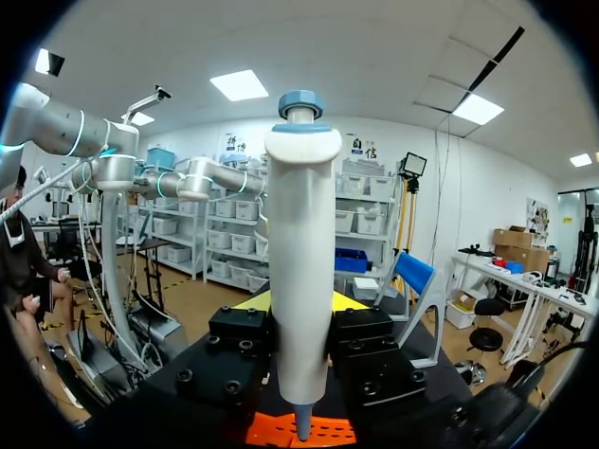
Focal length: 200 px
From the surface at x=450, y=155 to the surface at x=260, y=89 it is 291 centimetres.
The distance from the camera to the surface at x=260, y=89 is 206 centimetres.
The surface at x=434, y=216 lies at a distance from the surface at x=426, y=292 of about 263 centimetres.
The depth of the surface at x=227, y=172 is 84 centimetres.
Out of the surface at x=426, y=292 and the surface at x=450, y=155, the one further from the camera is the surface at x=450, y=155.
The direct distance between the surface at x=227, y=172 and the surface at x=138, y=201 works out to 353 centimetres.
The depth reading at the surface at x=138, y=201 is 296 centimetres.
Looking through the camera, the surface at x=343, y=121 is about 262 centimetres away.
